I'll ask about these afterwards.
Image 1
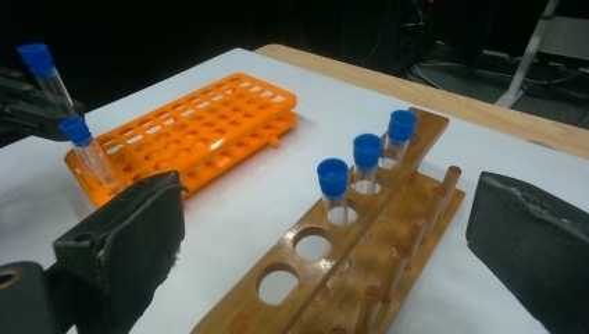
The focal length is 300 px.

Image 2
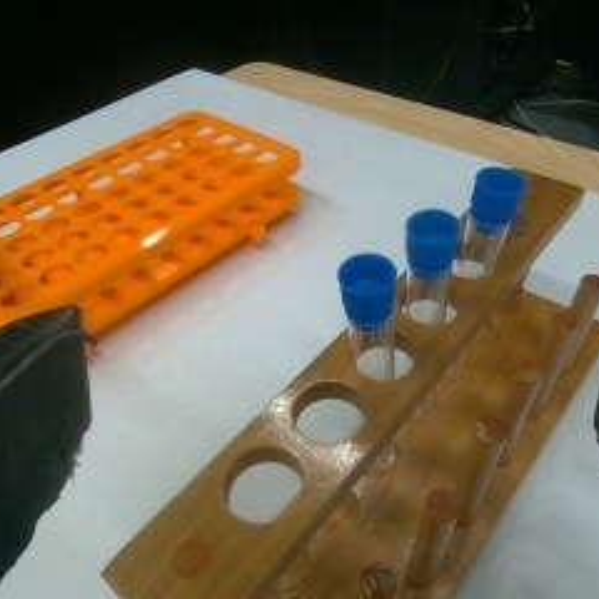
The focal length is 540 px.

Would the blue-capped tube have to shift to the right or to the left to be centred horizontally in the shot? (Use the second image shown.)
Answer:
left
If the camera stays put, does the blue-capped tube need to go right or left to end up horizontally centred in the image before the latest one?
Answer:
right
